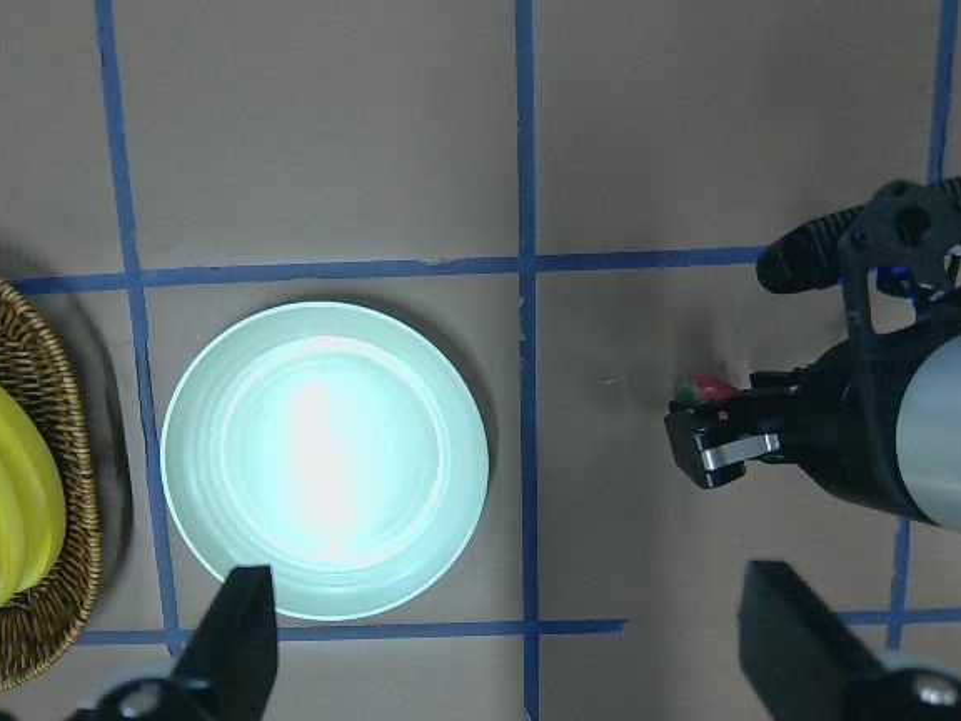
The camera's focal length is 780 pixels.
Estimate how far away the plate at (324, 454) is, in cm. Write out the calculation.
Physical size ≈ 19.6 cm
Edges: (178, 386), (471, 532)
Size in the image = √((471 − 178)² + (532 − 386)²) = 327 px
Depth = focal length × physical size / size in the image = 780 × 19.6 / 327 = 46.8 cm
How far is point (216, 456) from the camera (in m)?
0.48
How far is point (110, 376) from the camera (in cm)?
48.4
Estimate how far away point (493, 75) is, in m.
0.45
